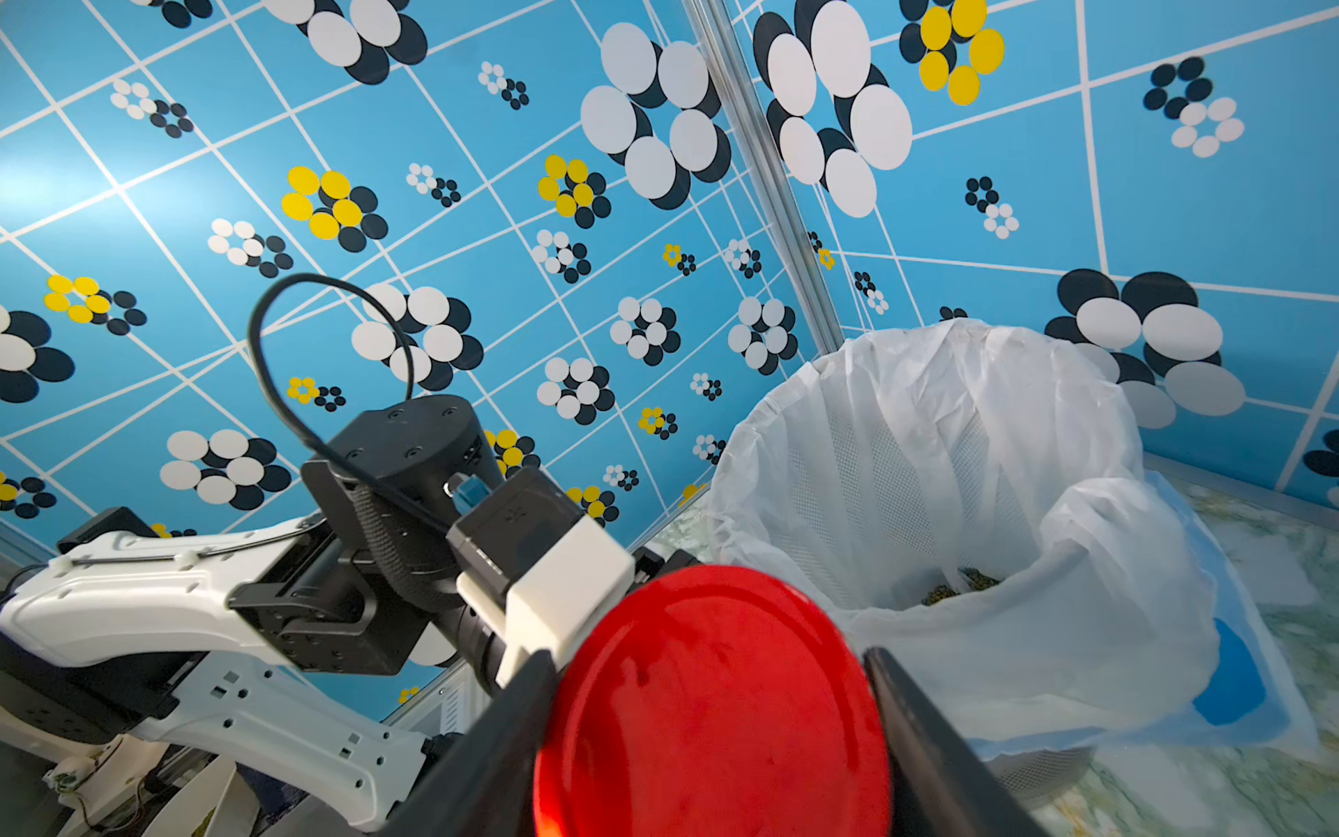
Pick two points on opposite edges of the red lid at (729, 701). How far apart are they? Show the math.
Actual size ≈ 5.6 cm
Edge pixels: (556, 701), (874, 701)
Size in pixels = 874 - 556 = 318 px
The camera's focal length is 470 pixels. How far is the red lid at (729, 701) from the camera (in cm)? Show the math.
Distance from the camera = focal length · actual size / size in pixels = 470 · 5.6 / 318 = 8.3 cm
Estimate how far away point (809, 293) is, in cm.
80.0
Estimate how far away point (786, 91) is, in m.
0.623
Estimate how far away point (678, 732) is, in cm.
8.1
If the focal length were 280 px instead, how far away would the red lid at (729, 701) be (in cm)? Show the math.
Distance from the camera = focal length · actual size / size in pixels = 280 · 5.6 / 318 = 4.9 cm
